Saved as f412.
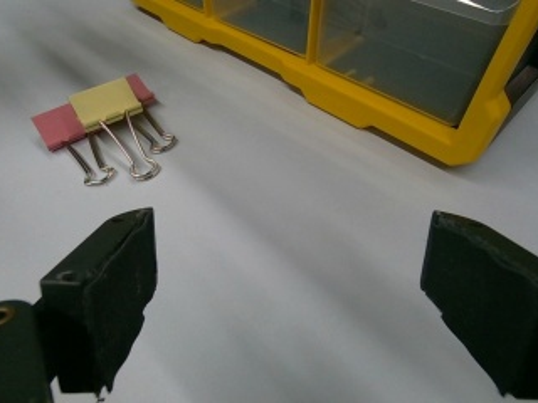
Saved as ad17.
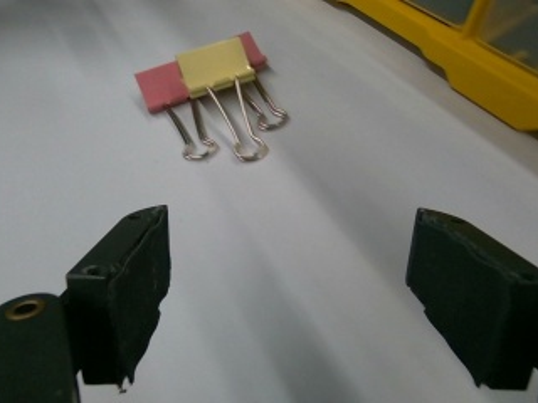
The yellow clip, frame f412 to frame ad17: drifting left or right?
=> right
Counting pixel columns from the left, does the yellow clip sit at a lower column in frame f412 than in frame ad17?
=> yes
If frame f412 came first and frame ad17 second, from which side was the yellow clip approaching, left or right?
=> left
